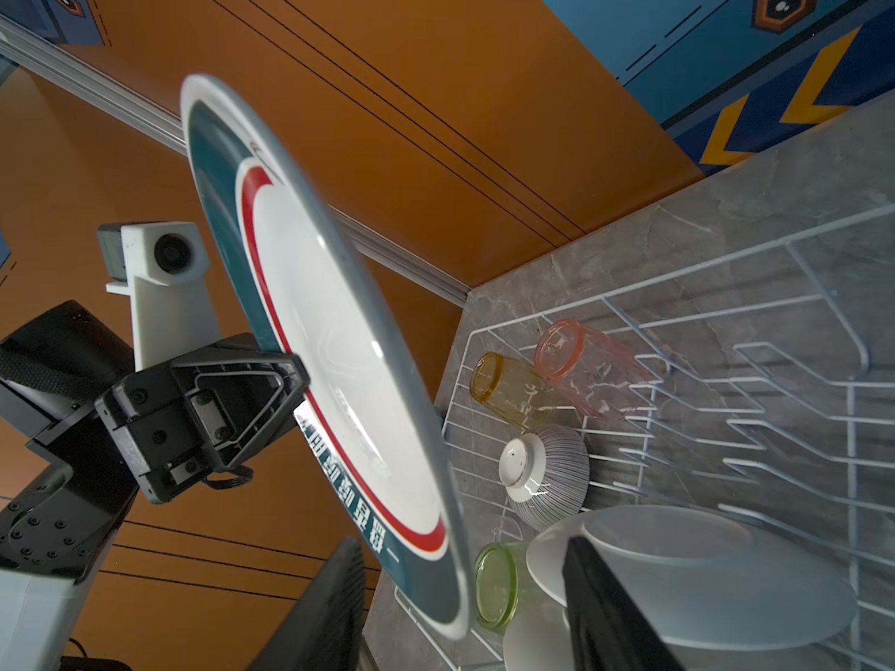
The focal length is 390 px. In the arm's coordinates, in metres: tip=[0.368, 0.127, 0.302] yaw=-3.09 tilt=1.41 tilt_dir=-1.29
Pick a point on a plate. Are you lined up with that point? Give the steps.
Plate: pixel (727, 588)
Where the gripper would land if it went straight down: (798, 648)
Gap right in the picture ≈ -0.017 m
Gap up in the picture ≈ 0.024 m
Picture right, in the arm's axes = (cos(yaw), sin(yaw)) = (cos(-3.09), sin(-3.09)) = (-0.999, -0.052)
Picture up, in the arm's axes = (-sin(yaw), cos(yaw)) = (0.052, -0.999)
Move = gap right * picture right + gap up * picture up = -0.017 * (-0.999, -0.052) + 0.024 * (0.052, -0.999) = (0.018, -0.023) m
Target = tip + move = (0.368, 0.127) + (0.018, -0.023) = (0.386, 0.104) m
Length of the move = sqrt(0.018^2 + (-0.023)^2) = 0.029 m
Lined up (within 0.02 m)? 0.029 >= 0.02, so no
